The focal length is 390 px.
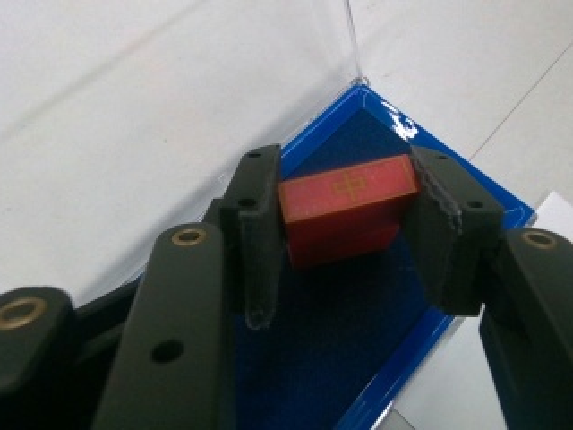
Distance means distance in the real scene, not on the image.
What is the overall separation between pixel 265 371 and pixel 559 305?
0.08 metres

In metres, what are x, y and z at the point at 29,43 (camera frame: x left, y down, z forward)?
(0.117, -0.078, 0.187)

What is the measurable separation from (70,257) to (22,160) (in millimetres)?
49

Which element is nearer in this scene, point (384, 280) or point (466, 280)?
point (466, 280)

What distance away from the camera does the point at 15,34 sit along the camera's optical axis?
0.19m

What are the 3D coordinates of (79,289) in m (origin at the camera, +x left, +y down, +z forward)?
(0.073, 0.026, 0.143)

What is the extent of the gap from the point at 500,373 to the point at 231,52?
0.17 metres

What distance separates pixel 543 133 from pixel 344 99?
0.300 ft

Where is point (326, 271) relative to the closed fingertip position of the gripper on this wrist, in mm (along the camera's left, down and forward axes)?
(0, 23, 20)

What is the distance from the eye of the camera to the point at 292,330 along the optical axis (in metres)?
0.12

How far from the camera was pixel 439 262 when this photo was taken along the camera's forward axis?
79mm

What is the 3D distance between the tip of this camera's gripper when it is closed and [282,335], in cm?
4.6

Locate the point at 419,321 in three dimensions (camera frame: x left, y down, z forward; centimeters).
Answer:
(-4.2, 3.4, 11.9)

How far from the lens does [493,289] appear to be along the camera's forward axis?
0.07 metres

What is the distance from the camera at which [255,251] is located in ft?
0.25

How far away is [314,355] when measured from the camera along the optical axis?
11.7 cm

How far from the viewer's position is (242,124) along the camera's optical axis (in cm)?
16.7

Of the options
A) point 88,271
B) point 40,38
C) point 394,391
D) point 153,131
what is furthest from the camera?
point 40,38

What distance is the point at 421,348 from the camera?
116 millimetres

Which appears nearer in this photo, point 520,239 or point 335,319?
point 520,239

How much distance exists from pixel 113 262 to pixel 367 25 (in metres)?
0.16

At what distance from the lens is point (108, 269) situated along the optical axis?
145 mm

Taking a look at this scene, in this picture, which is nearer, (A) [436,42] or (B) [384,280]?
(B) [384,280]

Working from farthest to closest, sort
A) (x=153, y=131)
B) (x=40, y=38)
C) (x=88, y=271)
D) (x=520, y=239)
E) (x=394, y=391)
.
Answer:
1. (x=40, y=38)
2. (x=153, y=131)
3. (x=88, y=271)
4. (x=394, y=391)
5. (x=520, y=239)

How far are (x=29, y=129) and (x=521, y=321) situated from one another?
18.9 centimetres

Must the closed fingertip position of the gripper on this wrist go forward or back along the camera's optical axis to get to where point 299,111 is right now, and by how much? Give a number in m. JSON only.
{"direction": "forward", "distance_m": 0.062}

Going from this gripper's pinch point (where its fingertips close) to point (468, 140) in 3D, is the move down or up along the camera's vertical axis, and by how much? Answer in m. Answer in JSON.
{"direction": "up", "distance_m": 0.027}
